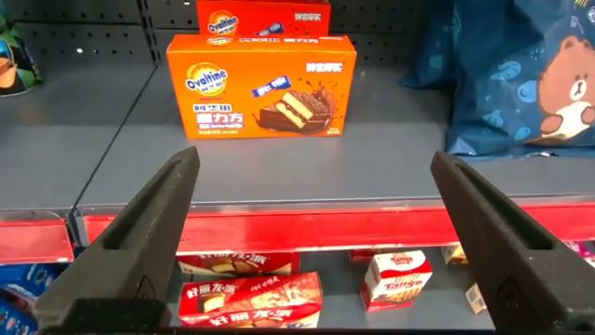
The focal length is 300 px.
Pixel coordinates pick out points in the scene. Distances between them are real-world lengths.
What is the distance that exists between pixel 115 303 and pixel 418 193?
0.890 ft

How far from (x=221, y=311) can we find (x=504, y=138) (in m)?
0.46

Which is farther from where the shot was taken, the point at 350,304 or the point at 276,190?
the point at 350,304

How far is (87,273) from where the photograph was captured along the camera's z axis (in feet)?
0.22

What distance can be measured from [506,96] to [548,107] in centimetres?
4.0

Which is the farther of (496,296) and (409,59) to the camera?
(409,59)

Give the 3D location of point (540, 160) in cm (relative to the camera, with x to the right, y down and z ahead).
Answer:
(26.6, -0.7, 32.9)

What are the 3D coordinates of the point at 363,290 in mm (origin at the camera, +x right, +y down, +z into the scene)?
(134, 248, 607)

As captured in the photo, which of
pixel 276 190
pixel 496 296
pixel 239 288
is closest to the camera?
pixel 496 296

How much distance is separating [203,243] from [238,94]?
0.464 feet

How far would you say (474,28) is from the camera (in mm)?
323

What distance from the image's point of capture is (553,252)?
0.07 m

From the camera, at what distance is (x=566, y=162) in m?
0.33

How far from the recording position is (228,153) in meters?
0.31

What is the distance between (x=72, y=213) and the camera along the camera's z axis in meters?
0.26

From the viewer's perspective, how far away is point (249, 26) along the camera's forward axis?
0.38m

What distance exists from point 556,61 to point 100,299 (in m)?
0.37

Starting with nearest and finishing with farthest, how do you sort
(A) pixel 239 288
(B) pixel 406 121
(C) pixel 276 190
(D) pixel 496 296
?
(D) pixel 496 296 → (C) pixel 276 190 → (B) pixel 406 121 → (A) pixel 239 288

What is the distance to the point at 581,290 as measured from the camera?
0.07 metres

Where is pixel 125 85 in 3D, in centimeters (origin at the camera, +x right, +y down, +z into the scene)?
(-22.0, -10.5, 39.1)

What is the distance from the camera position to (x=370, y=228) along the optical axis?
27.9 centimetres

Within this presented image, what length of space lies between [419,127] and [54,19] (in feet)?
1.59

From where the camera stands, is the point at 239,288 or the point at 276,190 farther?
the point at 239,288
